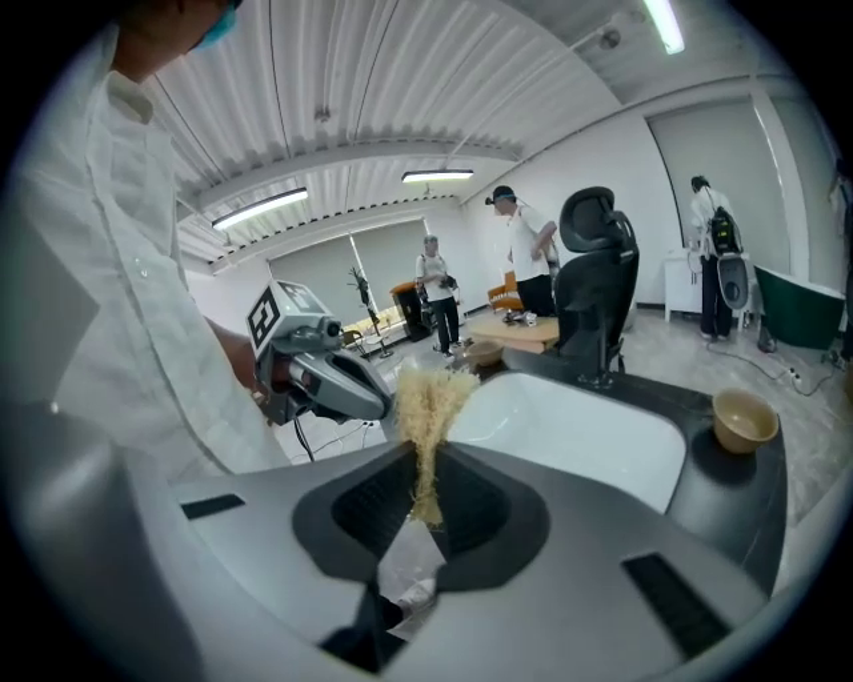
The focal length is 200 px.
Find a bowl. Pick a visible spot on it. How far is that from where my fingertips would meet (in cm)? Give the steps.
Where the fingertips would meet: pixel (416, 437), depth ≈ 10.7 cm
Bowl: pixel (484, 353), depth ≈ 59.8 cm
Forward = object depth - fingertip depth = 59.8 - 10.7 = 49.1 cm
Right of the fingertips ≈ 17.6 cm
Down from the fingertips ≈ -2.2 cm
Distance = sqrt(forward^2 + right^2 + down^2) = sqrt(49.1^2 + 17.6^2 + (-2.2)^2) = 52.2 cm
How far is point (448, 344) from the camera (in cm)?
291.0
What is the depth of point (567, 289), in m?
0.446
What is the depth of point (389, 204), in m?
3.641
